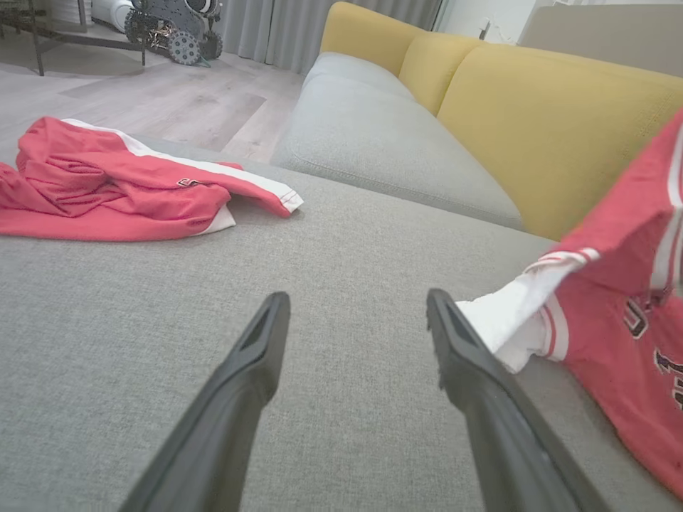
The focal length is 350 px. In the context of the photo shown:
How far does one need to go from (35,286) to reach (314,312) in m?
0.186

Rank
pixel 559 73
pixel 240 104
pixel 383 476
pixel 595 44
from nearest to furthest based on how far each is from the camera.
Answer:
pixel 383 476
pixel 559 73
pixel 595 44
pixel 240 104

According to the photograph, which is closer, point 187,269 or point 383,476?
point 383,476

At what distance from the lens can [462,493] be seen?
0.644 feet

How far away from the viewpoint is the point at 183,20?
8.082 ft

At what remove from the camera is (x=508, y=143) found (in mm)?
967

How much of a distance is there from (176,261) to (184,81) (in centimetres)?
223.9

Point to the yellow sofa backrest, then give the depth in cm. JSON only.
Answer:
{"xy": [540, 114], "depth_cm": 85.8}

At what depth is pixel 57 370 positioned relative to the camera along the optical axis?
19.2 cm

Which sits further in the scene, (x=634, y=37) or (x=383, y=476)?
(x=634, y=37)

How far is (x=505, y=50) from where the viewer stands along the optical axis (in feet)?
3.980

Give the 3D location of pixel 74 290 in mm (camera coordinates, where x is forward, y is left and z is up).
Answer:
(233, 178, -23)

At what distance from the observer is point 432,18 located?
10.290 ft

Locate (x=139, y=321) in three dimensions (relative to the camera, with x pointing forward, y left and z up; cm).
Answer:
(22.6, 13.1, -4.2)

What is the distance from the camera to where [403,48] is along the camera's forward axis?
2.509 meters

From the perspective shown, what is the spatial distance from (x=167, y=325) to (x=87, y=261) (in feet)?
0.282

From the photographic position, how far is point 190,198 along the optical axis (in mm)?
311

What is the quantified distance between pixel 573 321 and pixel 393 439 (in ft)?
0.610
